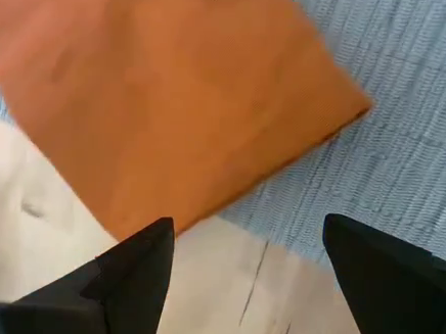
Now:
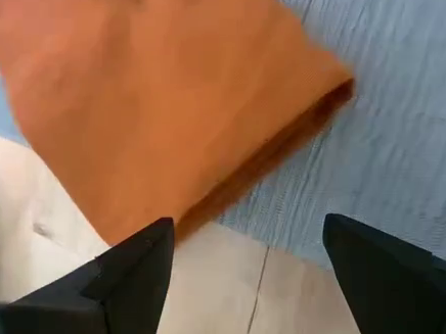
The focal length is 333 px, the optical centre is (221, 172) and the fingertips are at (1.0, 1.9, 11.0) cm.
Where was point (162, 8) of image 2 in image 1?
[176, 1]
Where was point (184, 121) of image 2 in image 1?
[197, 124]
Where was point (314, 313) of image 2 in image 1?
[307, 300]
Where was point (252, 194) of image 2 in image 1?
[255, 193]
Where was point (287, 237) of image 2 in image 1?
[287, 233]
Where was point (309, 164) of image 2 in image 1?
[313, 169]
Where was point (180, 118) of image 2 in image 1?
[192, 121]
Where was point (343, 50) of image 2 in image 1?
[356, 65]
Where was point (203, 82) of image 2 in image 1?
[218, 87]
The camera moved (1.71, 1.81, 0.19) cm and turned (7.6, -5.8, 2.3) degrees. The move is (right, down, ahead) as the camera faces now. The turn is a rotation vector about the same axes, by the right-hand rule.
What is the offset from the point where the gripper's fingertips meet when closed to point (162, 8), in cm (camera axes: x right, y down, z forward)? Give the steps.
In image 1: (176, 1)
Lens distortion: small
Without the rotation = (176, 1) rotated by (-7.6, 5.8, -2.3) degrees = (206, 56)
Disparity in y = 56 − 8 = 48 px
Pixels from centre = 56 − 172 = -116 px
Depth = (focal length × move down − pixels from centre × move ahead) ÷ disparity = (333 × 1.81 − (-116) × 0.19) ÷ 48 = (602.73 − (-22.04)) ÷ 48 = 624.77 ÷ 48 = 13.0 cm
Right of the camera = (x − centre x) × depth ÷ focal length = (162 − 221) × 13.0 ÷ 333 = -2.3 cm
Down from the camera = (y − centre y) × depth ÷ focal length = (8 − 172) × 13.0 ÷ 333 = -6.4 cm
Offset = (right, down, depth) − fingertips = (-2.3, -6.4, 13.0) − (1.0, 1.9, 11.0) = (-3.3, -8.3, 2.0) cm
Between the fingers? no
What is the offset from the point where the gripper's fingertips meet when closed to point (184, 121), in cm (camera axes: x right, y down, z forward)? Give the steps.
In image 1: (197, 124)
Lens distortion: small
Without the rotation = (197, 124) rotated by (-7.6, 5.8, -2.3) degrees = (230, 169)
Disparity in y = 169 − 121 = 48 px
Pixels from centre = 169 − 172 = -3 px
Depth = (focal length × move down − pixels from centre × move ahead) ÷ disparity = (333 × 1.81 − (-3) × 0.19) ÷ 48 = (602.73 − (-0.57)) ÷ 48 = 603.3 ÷ 48 = 12.6 cm
Right of the camera = (x − centre x) × depth ÷ focal length = (184 − 221) × 12.6 ÷ 333 = -1.4 cm
Down from the camera = (y − centre y) × depth ÷ focal length = (121 − 172) × 12.6 ÷ 333 = -1.9 cm
Offset = (right, down, depth) − fingertips = (-1.4, -1.9, 12.6) − (1.0, 1.9, 11.0) = (-2.4, -3.8, 1.6) cm
Between the fingers? no
